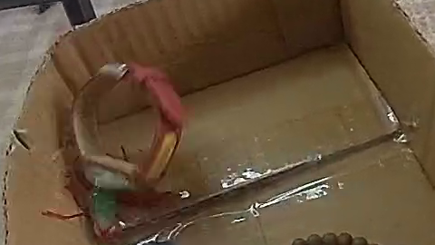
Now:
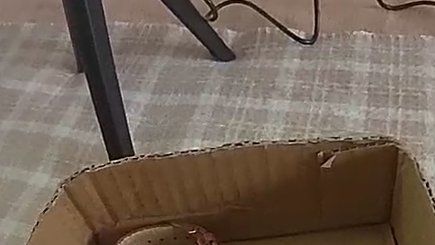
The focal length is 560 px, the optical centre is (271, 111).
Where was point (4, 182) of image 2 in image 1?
out of view
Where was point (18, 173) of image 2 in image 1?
[2, 95]
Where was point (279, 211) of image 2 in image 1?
[245, 43]
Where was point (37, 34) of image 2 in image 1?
out of view
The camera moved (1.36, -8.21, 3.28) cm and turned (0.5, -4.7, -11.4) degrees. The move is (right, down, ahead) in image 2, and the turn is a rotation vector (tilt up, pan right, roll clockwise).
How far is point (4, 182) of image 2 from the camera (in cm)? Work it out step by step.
Match in image 1: out of view, so can't triangulate
Depth ≈ 33.4 cm
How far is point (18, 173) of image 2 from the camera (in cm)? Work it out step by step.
Match in image 1: (2, 95)
Lens distortion: too large to triangulate
Depth ≈ 33.8 cm
